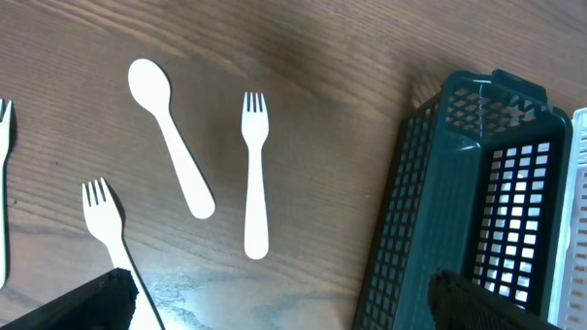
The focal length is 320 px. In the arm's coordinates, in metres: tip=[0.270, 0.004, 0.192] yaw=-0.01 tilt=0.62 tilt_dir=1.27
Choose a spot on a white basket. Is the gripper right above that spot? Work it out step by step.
White basket: at (569, 297)
Going straight down, the gripper lands at: (233, 239)
Gap right in the image ≈ 0.361 m
Gap up in the image ≈ -0.061 m
Image right, in the arm's axes = (cos(yaw), sin(yaw)) = (cos(-0.01), sin(-0.01)) = (1.000, -0.010)
Image up, in the arm's axes = (-sin(yaw), cos(yaw)) = (0.010, 1.000)
Move = gap right × image right + gap up × image up = 0.361 × (1.000, -0.010) + (-0.061) × (0.010, 1.000) = (0.360, -0.065) m
New position = tip + move = (0.270, 0.004) + (0.360, -0.065) = (0.630, -0.061) m
Distance to move = √(0.360² + (-0.065)²) = 0.366 m
Lined up (within 0.02 m)? 0.366 ≥ 0.02, so no
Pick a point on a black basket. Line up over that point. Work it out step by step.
Black basket: at (469, 217)
Going straight down, the gripper lands at: (233, 239)
Gap right in the image ≈ 0.250 m
Gap up in the image ≈ 0.022 m
Image right, in the arm's axes = (cos(yaw), sin(yaw)) = (cos(-0.01), sin(-0.01)) = (1.000, -0.010)
Image up, in the arm's axes = (-sin(yaw), cos(yaw)) = (0.010, 1.000)
Move = gap right × image right + gap up × image up = 0.250 × (1.000, -0.010) + 0.022 × (0.010, 1.000) = (0.250, 0.019) m
New position = tip + move = (0.270, 0.004) + (0.250, 0.019) = (0.520, 0.023) m
Distance to move = √(0.250² + 0.019²) = 0.251 m
Lined up before the move (within 0.02 m)? 0.251 ≥ 0.02, so no
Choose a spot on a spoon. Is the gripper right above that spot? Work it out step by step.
Spoon: at (150, 87)
Going straight down, the gripper lands at: (233, 239)
Gap right in the image ≈ -0.081 m
Gap up in the image ≈ 0.140 m
Image right, in the arm's axes = (cos(yaw), sin(yaw)) = (cos(-0.01), sin(-0.01)) = (1.000, -0.010)
Image up, in the arm's axes = (-sin(yaw), cos(yaw)) = (0.010, 1.000)
Move = gap right × image right + gap up × image up = -0.081 × (1.000, -0.010) + 0.140 × (0.010, 1.000) = (-0.080, 0.141) m
New position = tip + move = (0.270, 0.004) + (-0.080, 0.141) = (0.190, 0.145) m
Distance to move = √((-0.080)² + 0.141²) = 0.162 m
Lined up (within 0.02 m)? 0.162 ≥ 0.02, so no
